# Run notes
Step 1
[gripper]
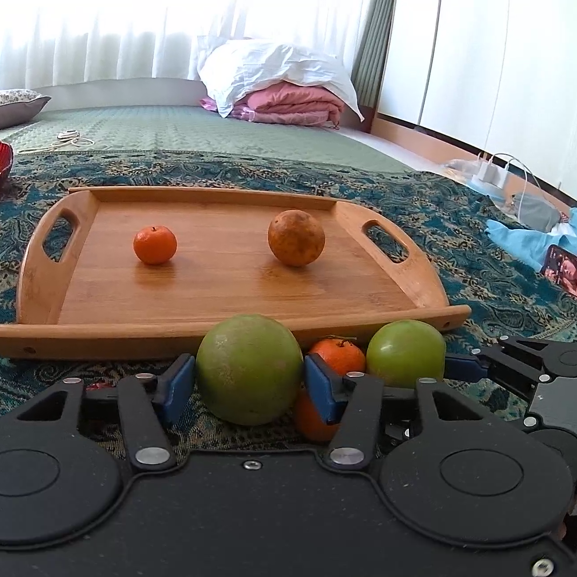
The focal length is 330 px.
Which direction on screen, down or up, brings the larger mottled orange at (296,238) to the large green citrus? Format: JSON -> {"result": "down"}
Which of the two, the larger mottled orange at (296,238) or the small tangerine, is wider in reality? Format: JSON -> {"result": "larger mottled orange"}
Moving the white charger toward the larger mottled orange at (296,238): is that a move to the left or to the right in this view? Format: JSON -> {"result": "left"}
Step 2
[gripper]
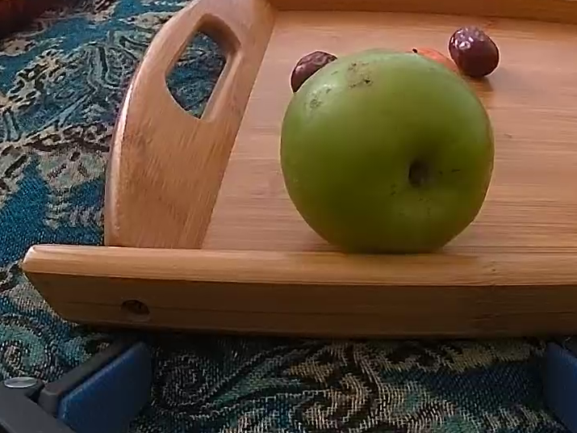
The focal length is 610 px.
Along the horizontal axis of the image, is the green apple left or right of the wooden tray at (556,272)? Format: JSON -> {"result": "left"}
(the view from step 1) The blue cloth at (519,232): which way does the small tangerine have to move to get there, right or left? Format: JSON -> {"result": "right"}
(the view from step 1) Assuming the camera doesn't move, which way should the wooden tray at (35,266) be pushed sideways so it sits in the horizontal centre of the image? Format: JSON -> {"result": "right"}
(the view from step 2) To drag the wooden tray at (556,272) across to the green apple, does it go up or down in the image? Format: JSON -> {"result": "up"}
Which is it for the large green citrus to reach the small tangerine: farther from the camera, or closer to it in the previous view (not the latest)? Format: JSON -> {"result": "farther"}
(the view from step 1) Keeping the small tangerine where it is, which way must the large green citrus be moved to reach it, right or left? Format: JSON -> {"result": "left"}
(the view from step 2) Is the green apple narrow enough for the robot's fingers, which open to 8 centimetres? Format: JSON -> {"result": true}
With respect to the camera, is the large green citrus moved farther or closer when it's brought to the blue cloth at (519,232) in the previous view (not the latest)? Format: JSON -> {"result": "farther"}
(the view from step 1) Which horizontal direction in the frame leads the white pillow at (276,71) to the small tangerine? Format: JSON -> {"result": "left"}
